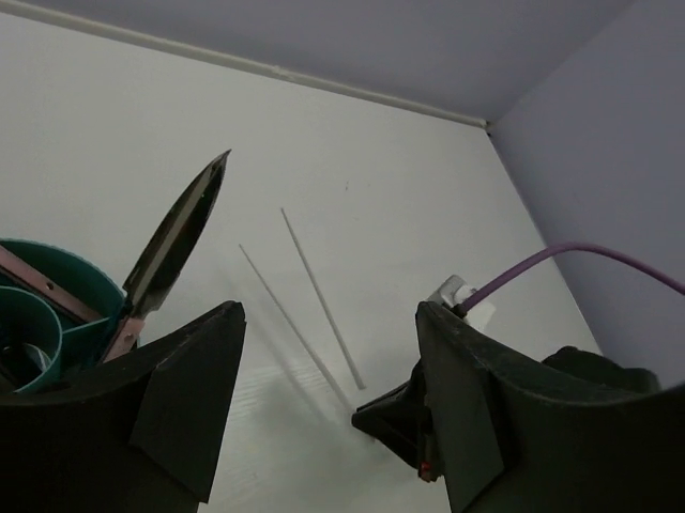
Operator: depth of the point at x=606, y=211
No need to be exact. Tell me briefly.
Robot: About 79 cm.
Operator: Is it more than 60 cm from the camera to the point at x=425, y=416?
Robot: No.
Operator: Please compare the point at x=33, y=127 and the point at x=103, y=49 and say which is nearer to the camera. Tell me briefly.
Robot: Closer: the point at x=33, y=127
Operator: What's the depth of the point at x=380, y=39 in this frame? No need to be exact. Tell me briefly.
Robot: Roughly 67 cm.
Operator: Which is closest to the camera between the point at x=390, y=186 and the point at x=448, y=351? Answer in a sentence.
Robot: The point at x=448, y=351 is closer to the camera.
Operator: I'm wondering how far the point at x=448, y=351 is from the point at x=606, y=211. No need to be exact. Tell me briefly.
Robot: About 84 cm.
